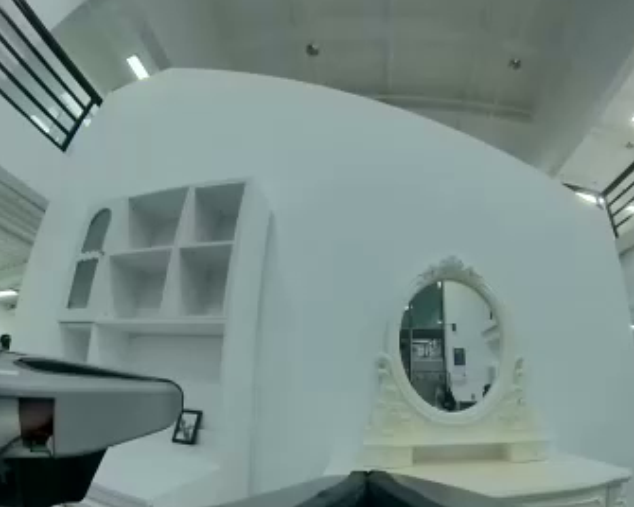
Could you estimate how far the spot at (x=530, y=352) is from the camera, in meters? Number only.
0.95

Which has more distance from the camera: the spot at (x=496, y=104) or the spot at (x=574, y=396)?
spot at (x=496, y=104)

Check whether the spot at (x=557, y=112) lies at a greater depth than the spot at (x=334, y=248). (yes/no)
Yes.

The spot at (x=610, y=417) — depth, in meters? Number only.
0.73

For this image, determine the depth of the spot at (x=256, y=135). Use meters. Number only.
1.77

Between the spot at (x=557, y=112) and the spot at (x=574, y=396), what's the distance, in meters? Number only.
5.02

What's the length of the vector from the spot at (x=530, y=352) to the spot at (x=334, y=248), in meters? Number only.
1.00

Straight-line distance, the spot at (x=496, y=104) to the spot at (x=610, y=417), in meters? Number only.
5.44

